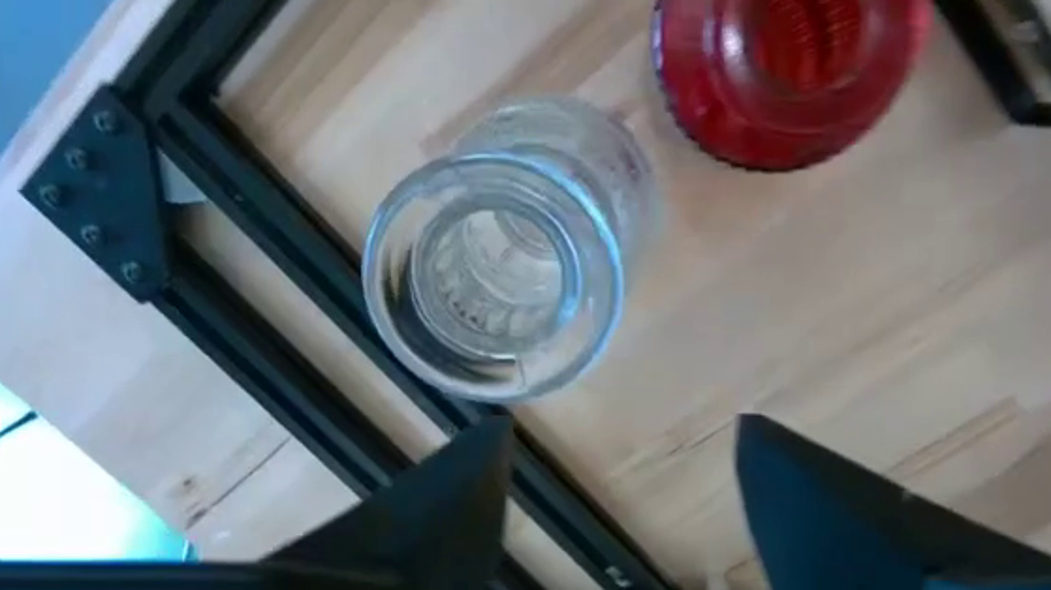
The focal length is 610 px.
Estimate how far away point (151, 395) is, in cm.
28.4
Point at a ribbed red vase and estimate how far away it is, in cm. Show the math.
Pixel: (784, 66)
Opposite edges: (660, 82), (903, 82)
Apparent size = 903 - 660 = 243 px
Real size ≈ 4.7 cm
Depth = focal length × real size / apparent size = 610 × 4.7 / 243 = 11.8 cm
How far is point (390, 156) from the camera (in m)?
0.241
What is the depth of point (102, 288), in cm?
26.9
